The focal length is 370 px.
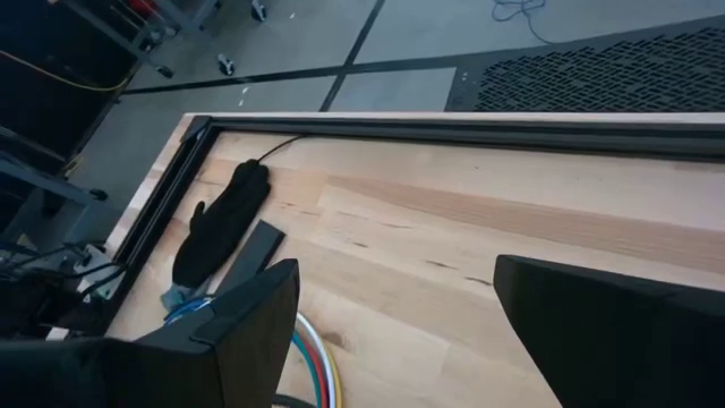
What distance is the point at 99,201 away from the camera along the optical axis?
2591 mm

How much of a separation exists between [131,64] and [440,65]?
362.5 cm

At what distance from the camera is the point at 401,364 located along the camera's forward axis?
310 millimetres

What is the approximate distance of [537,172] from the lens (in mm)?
319

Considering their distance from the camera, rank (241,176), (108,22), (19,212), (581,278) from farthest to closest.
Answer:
(108,22)
(19,212)
(241,176)
(581,278)

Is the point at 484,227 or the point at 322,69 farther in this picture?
the point at 322,69

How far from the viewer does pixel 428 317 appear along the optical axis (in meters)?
0.315

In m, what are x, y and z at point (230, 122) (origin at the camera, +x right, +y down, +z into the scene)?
(-0.230, -0.145, 0.636)

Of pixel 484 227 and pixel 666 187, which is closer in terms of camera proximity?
pixel 666 187

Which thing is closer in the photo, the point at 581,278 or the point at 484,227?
the point at 581,278

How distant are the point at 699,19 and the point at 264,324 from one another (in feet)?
2.657

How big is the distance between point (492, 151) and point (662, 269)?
16.4 centimetres

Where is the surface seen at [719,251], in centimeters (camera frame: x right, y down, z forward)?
(22.8, 2.9, 23.2)

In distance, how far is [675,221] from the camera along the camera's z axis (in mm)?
251

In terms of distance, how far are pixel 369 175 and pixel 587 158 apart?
21.8cm

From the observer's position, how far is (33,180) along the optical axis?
1938 mm

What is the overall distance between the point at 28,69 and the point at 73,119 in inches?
20.56

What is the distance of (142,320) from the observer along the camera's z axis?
1.766 feet

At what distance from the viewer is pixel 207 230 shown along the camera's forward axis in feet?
1.730

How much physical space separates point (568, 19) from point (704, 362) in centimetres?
174.5

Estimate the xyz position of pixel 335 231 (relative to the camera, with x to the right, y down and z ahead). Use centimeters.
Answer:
(-3.0, 2.9, 41.8)

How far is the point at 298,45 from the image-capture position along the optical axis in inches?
95.95

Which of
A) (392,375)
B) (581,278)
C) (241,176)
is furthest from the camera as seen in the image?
(241,176)
